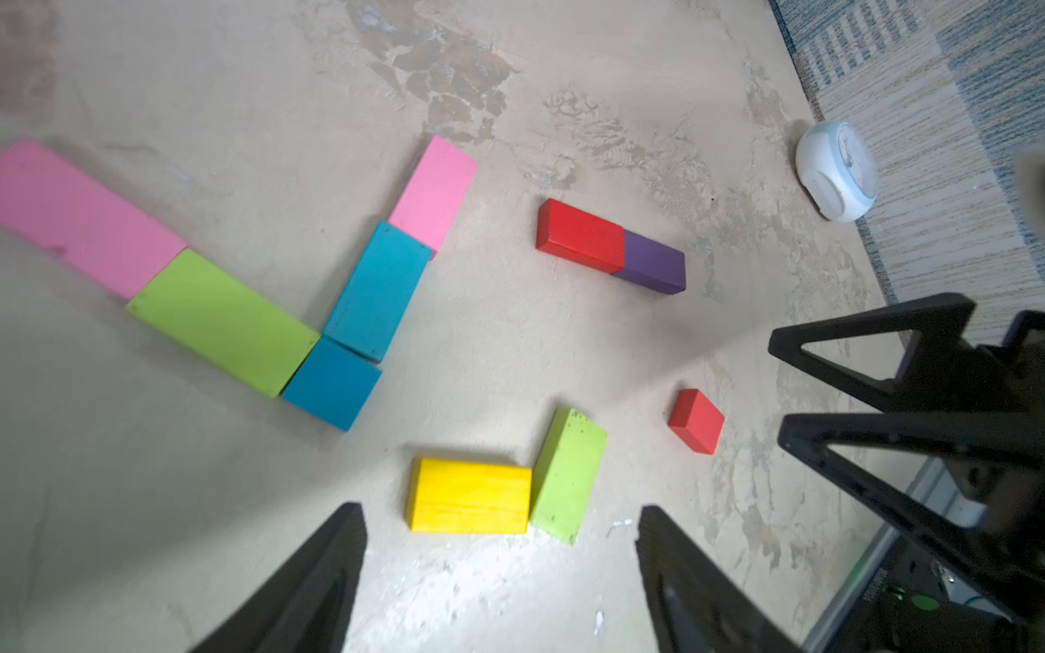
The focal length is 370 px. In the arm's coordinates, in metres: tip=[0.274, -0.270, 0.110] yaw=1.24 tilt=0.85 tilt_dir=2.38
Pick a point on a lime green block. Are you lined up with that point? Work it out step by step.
Lime green block: at (224, 321)
Where the gripper would land if lowered straight down: (429, 484)
Gap right in the picture ≈ -0.085 m
Gap up in the picture ≈ 0.061 m
Picture right, in the arm's axes = (cos(yaw), sin(yaw)) = (cos(1.24), sin(1.24)) = (0.325, 0.946)
Picture up, in the arm's axes = (-sin(yaw), cos(yaw)) = (-0.946, 0.325)
Move = gap right × picture right + gap up × picture up = -0.085 × (0.325, 0.946) + 0.061 × (-0.946, 0.325) = (-0.085, -0.061) m
New position = tip + move = (0.274, -0.270) + (-0.085, -0.061) = (0.189, -0.331) m
Length of the move = √((-0.085)² + (-0.061)²) = 0.105 m
Lined up (within 0.02 m)? 0.105 ≥ 0.02, so no
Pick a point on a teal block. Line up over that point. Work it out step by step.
Teal block: at (377, 291)
Where the gripper would land if lowered straight down: (429, 484)
Gap right in the picture ≈ -0.030 m
Gap up in the picture ≈ 0.081 m
Picture right, in the arm's axes = (cos(yaw), sin(yaw)) = (cos(1.24), sin(1.24)) = (0.325, 0.946)
Picture up, in the arm's axes = (-sin(yaw), cos(yaw)) = (-0.946, 0.325)
Move = gap right × picture right + gap up × picture up = -0.030 × (0.325, 0.946) + 0.081 × (-0.946, 0.325) = (-0.086, -0.002) m
New position = tip + move = (0.274, -0.270) + (-0.086, -0.002) = (0.188, -0.272) m
Length of the move = √((-0.086)² + (-0.002)²) = 0.086 m
Already lined up (within 0.02 m)? 0.086 ≥ 0.02, so no
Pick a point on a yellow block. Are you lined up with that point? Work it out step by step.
Yellow block: at (469, 496)
Where the gripper would land if lowered straight down: (429, 484)
Gap right in the picture ≈ 0.020 m
Gap up in the picture ≈ -0.006 m
Picture right, in the arm's axes = (cos(yaw), sin(yaw)) = (cos(1.24), sin(1.24)) = (0.325, 0.946)
Picture up, in the arm's axes = (-sin(yaw), cos(yaw)) = (-0.946, 0.325)
Move = gap right × picture right + gap up × picture up = 0.020 × (0.325, 0.946) + (-0.006) × (-0.946, 0.325) = (0.012, 0.017) m
New position = tip + move = (0.274, -0.270) + (0.012, 0.017) = (0.286, -0.253) m
Length of the move = √(0.012² + 0.017²) = 0.021 m
Lined up (within 0.02 m)? 0.021 ≥ 0.02, so no
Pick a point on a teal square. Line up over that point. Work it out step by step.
Teal square: at (332, 385)
Where the gripper would land if lowered straight down: (429, 484)
Gap right in the picture ≈ -0.044 m
Gap up in the picture ≈ 0.039 m
Picture right, in the arm's axes = (cos(yaw), sin(yaw)) = (cos(1.24), sin(1.24)) = (0.325, 0.946)
Picture up, in the arm's axes = (-sin(yaw), cos(yaw)) = (-0.946, 0.325)
Move = gap right × picture right + gap up × picture up = -0.044 × (0.325, 0.946) + 0.039 × (-0.946, 0.325) = (-0.051, -0.029) m
New position = tip + move = (0.274, -0.270) + (-0.051, -0.029) = (0.223, -0.299) m
Length of the move = √((-0.051)² + (-0.029)²) = 0.059 m
Already lined up (within 0.02 m)? 0.059 ≥ 0.02, so no
